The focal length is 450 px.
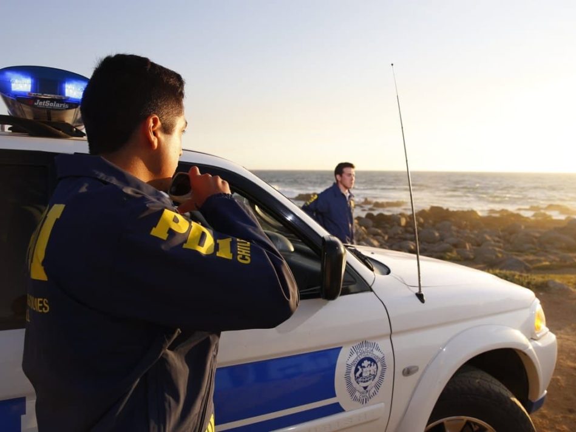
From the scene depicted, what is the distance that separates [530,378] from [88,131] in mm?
2681

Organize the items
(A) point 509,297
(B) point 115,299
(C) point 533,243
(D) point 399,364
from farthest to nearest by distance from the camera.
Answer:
1. (C) point 533,243
2. (A) point 509,297
3. (D) point 399,364
4. (B) point 115,299

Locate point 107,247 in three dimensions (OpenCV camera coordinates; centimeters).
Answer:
(-39, 7, 96)

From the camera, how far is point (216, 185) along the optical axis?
1232 mm

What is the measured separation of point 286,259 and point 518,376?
5.14ft

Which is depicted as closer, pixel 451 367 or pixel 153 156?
pixel 153 156

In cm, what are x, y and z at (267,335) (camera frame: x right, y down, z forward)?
(-8, 48, 179)

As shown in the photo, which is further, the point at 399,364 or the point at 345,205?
the point at 345,205

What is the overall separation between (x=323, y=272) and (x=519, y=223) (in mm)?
23209

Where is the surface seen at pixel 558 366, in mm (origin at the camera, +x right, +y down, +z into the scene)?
(2666, 1486, 4430)

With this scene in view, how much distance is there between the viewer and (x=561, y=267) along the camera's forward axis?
412 inches

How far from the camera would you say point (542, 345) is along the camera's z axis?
2.61 m

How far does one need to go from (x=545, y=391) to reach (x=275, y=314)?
2397mm

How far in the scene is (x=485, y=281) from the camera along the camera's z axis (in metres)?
2.62

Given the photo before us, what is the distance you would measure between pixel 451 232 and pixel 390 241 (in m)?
3.27

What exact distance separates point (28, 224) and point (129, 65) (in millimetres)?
835

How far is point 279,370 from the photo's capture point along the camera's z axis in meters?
1.81

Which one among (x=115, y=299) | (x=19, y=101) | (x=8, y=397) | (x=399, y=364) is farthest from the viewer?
(x=399, y=364)

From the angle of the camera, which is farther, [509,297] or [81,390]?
[509,297]

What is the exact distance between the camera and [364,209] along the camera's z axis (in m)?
32.9

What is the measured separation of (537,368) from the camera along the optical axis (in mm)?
2554

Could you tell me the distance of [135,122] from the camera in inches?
44.4

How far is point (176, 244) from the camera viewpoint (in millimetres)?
1007
